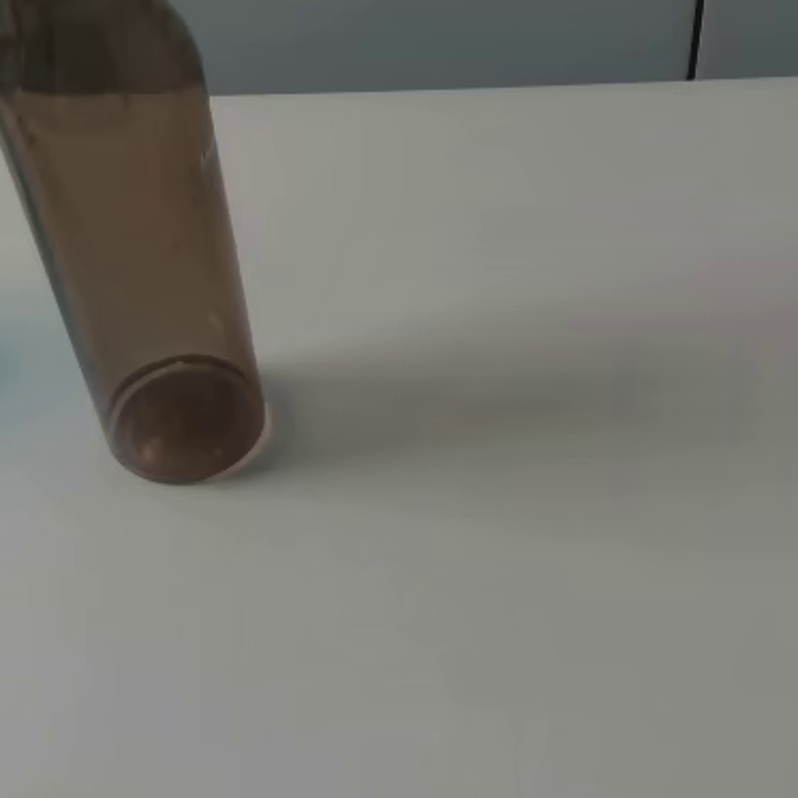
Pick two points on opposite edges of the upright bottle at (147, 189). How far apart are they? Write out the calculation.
Actual span ≈ 5.8 cm
Edges: (29, 217), (220, 172)
Span in pixels = √((220 - 29)² + (217 - 172)²) = 196 px
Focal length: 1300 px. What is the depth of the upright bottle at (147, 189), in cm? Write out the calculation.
Depth = focal length · actual span / span in pixels = 1300 · 5.8 / 196 = 38.5 cm
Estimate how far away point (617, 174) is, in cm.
60.5
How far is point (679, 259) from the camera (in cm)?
56.3
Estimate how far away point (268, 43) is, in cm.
76.1
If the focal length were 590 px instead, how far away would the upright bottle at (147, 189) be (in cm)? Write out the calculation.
Depth = focal length · actual span / span in pixels = 590 · 5.8 / 196 = 17.5 cm
